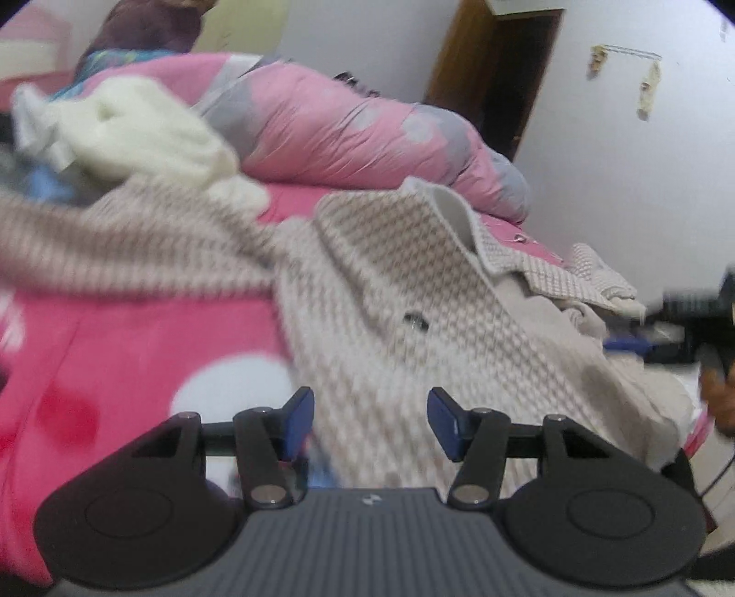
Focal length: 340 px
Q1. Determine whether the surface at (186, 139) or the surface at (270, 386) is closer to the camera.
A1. The surface at (270, 386)

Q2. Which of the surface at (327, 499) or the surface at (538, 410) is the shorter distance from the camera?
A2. The surface at (327, 499)

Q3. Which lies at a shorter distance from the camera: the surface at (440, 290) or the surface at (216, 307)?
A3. The surface at (216, 307)

